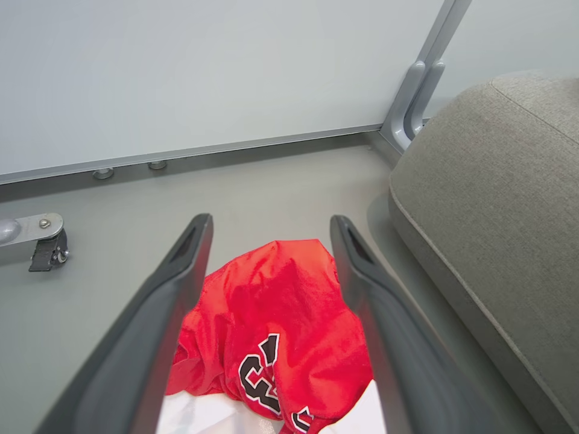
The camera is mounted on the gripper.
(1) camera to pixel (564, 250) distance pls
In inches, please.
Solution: 12.7
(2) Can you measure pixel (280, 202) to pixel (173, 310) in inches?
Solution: 21.5
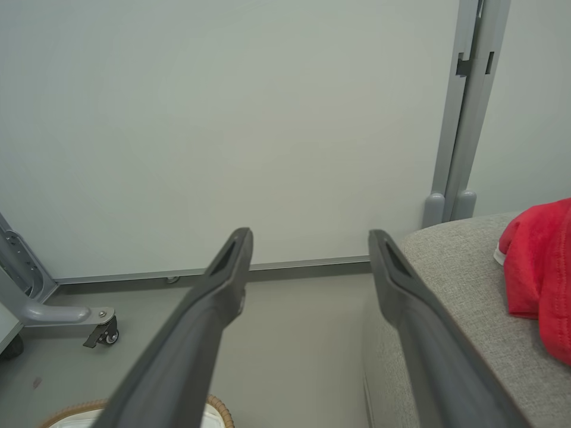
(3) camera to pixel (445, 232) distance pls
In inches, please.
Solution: 13.3
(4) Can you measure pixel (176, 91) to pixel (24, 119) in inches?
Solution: 11.9
